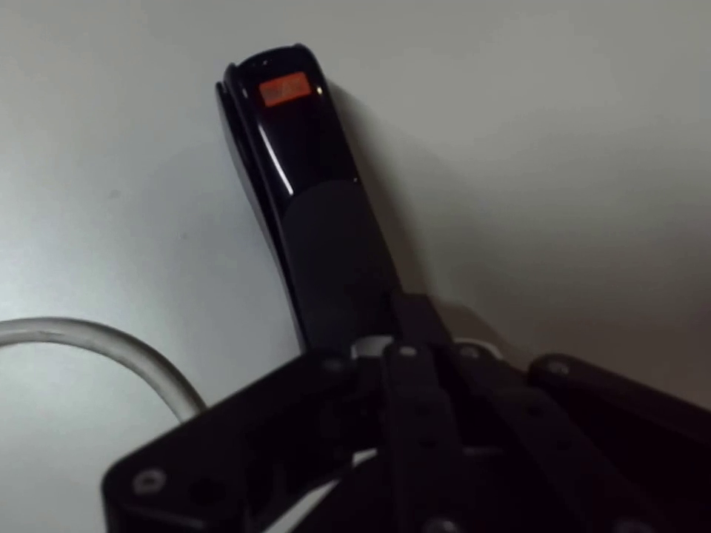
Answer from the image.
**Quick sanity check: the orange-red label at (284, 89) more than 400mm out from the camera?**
no

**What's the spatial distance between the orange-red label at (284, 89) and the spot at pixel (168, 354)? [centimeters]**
10.5cm

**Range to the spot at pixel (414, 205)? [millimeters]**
220mm

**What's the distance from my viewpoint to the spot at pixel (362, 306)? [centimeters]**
16.3cm

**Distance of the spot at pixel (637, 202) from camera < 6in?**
no

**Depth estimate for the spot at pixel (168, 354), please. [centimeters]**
19.8cm

